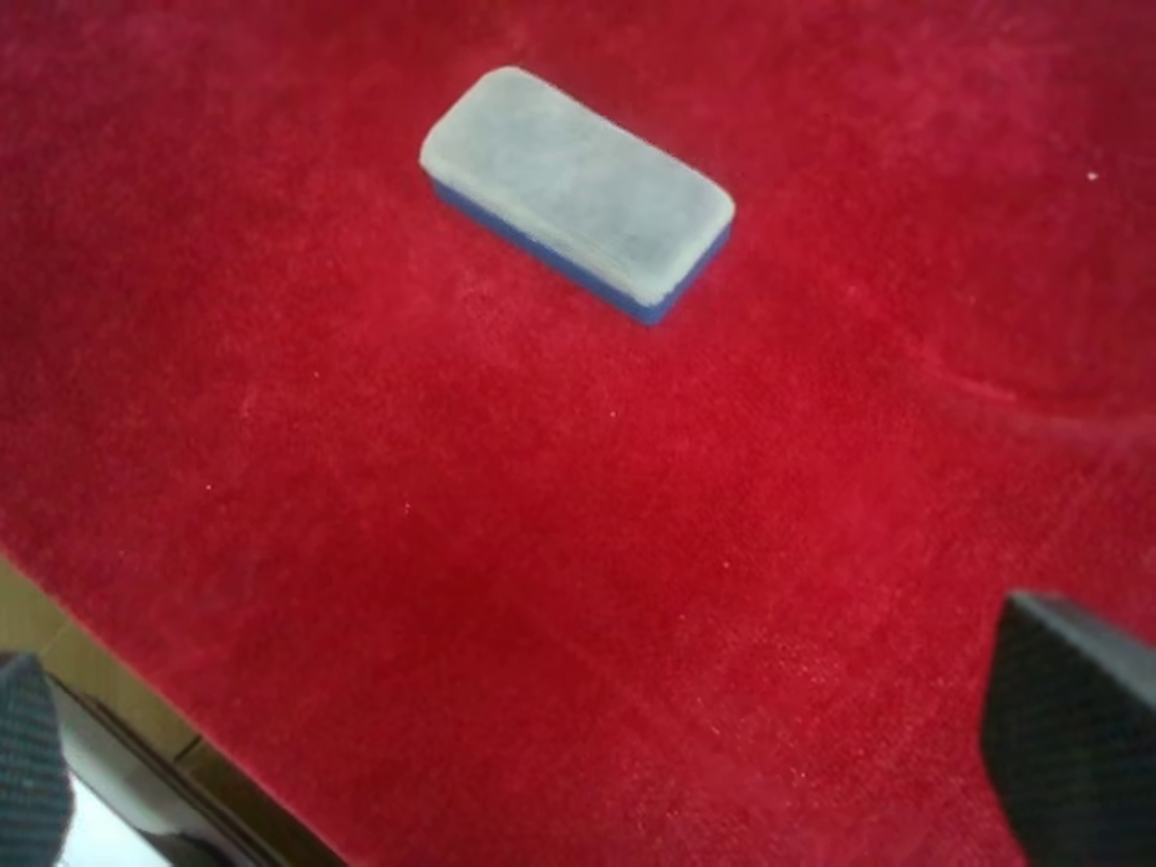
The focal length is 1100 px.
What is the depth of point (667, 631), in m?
0.35
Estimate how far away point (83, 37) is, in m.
0.48
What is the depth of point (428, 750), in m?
0.34
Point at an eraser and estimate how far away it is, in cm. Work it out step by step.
Position in the image: (604, 206)
Edges: (451, 112), (703, 267)
Span in pixels = √((703 − 451)² + (267 − 112)²) = 296 px
Actual span ≈ 11.6 cm
Distance = focal length × actual span ÷ span in pixels = 1100 × 11.6 ÷ 296 = 43.1 cm
